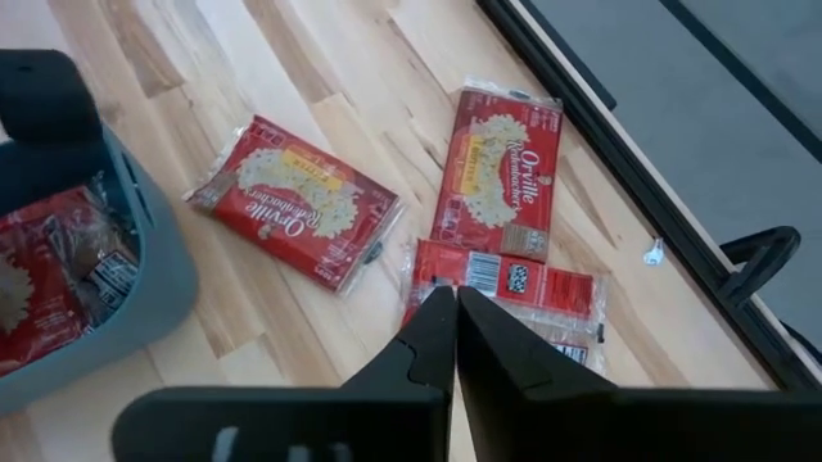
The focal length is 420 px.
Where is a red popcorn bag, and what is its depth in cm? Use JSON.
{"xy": [284, 193], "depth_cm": 37.1}
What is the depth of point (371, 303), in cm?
36.1
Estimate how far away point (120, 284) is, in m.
0.296
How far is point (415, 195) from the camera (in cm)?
39.6
